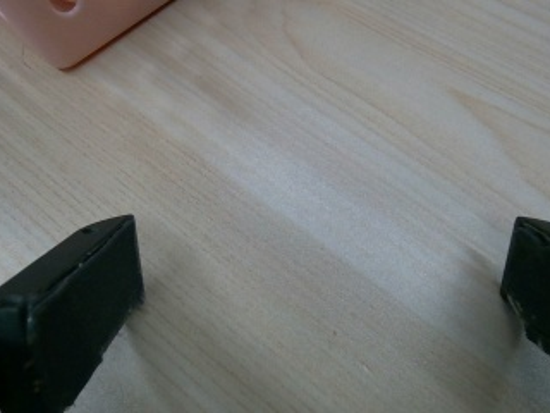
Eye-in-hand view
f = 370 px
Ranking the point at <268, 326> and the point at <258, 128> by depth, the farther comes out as the point at <258, 128>.
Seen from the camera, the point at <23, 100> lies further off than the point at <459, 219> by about 3.1 cm.
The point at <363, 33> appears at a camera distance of 16.3 cm.
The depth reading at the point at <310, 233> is 12.9 cm.
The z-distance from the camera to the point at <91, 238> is 8.0 cm.
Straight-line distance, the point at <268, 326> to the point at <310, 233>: 3.4 cm.
